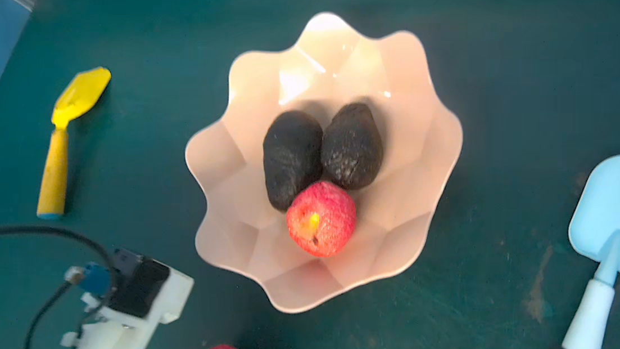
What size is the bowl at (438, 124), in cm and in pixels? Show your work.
True size ≈ 24.1 cm
Edge pixels: (256, 282), (398, 31)
Size in pixels = √((398 − 256)² + (282 − 31)²) = 288 px
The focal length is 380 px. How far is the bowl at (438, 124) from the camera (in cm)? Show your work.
Depth = focal length × true size ÷ size in pixels = 380 × 24.1 ÷ 288 = 31.8 cm
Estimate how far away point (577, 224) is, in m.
0.31
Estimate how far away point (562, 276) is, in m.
0.31
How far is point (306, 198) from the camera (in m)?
0.32
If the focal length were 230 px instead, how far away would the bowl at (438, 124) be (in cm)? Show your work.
Depth = focal length × true size ÷ size in pixels = 230 × 24.1 ÷ 288 = 19.2 cm
